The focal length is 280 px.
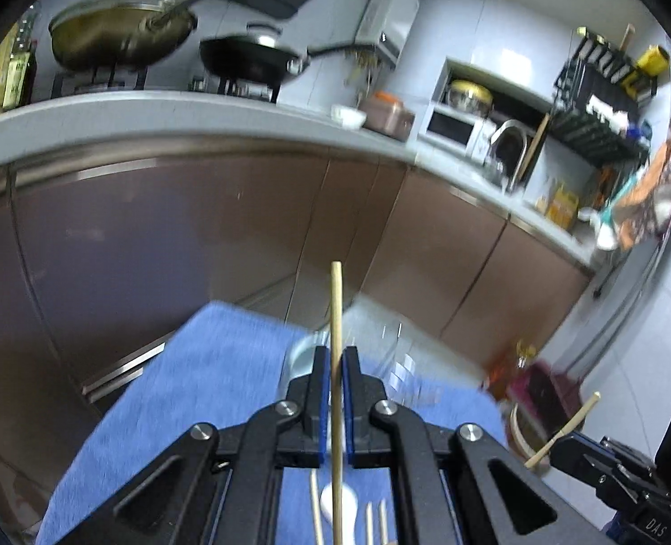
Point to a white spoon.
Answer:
[347, 513]

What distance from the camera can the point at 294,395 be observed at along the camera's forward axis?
0.087 metres

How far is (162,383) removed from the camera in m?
0.300

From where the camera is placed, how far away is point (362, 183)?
30.02 inches

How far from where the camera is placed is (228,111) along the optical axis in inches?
11.49

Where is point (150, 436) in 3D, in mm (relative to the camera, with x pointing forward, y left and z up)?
(232, 225, -196)

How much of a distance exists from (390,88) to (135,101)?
65.36 inches

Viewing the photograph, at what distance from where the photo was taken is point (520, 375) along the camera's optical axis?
2.581ft

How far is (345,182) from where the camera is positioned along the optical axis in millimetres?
676

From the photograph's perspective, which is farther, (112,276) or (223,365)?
(223,365)

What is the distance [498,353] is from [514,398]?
380mm

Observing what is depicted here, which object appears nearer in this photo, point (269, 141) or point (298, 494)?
point (298, 494)

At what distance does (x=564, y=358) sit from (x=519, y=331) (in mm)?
272

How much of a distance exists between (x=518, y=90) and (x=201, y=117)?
1.775 metres

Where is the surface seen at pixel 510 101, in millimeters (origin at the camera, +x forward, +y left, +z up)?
(1228, -1097, 1091)

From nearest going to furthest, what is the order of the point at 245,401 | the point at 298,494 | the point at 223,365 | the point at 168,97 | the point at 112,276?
1. the point at 168,97
2. the point at 298,494
3. the point at 112,276
4. the point at 245,401
5. the point at 223,365

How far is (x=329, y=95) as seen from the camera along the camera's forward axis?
1220mm

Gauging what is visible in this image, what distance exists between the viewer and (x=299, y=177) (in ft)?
1.684
